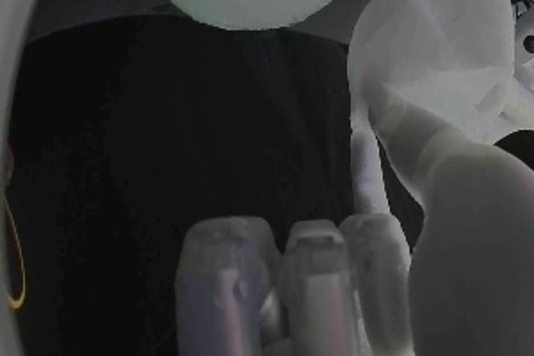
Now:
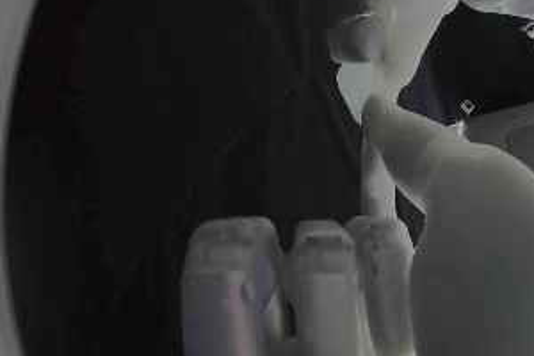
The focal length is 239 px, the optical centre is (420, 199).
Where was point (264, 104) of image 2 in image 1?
[294, 211]
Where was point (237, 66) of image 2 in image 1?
[272, 174]
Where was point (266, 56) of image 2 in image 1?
[297, 167]
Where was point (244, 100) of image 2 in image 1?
[277, 206]
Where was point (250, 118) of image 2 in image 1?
[281, 223]
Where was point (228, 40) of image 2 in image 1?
[265, 149]
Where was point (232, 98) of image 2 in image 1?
[266, 203]
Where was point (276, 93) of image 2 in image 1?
[306, 202]
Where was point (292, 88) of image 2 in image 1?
[320, 198]
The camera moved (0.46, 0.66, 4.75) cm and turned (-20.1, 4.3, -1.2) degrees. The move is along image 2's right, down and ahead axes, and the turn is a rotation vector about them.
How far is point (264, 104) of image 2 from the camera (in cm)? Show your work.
Same point in image 1: (294, 211)
Lens distortion: too large to triangulate
Depth ≈ 55.8 cm
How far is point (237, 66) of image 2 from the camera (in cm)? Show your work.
Same point in image 1: (272, 174)
Lens distortion: too large to triangulate
Depth ≈ 46.6 cm
